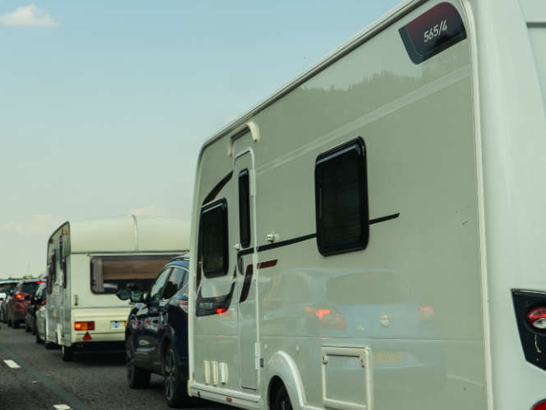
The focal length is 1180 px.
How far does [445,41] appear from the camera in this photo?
5760 mm

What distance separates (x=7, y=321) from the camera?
44510mm

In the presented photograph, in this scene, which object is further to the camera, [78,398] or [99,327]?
[99,327]

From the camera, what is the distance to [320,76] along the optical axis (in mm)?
7549

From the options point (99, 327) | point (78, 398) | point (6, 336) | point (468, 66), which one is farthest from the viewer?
point (6, 336)

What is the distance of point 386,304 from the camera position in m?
6.46

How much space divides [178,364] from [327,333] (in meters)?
5.75

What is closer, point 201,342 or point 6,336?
point 201,342

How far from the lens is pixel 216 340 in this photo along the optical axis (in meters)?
10.1

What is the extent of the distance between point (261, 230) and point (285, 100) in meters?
1.09

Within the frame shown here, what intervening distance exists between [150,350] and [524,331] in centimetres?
969

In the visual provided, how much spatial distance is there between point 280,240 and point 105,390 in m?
7.61

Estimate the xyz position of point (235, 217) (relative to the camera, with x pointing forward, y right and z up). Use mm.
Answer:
(9445, -301, -104)

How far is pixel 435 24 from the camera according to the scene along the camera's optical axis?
586cm

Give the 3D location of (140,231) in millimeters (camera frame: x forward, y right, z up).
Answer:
(20933, -2378, -480)

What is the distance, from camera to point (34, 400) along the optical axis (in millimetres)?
13732

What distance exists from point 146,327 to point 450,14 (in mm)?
9570

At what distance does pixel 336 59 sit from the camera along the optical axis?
23.7 feet

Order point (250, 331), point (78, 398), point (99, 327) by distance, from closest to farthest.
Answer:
point (250, 331) < point (78, 398) < point (99, 327)

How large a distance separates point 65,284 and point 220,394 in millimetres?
11401

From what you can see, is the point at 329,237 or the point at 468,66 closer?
the point at 468,66

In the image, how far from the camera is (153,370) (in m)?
14.3

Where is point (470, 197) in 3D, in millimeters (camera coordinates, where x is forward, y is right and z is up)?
(5480, 903, 29)
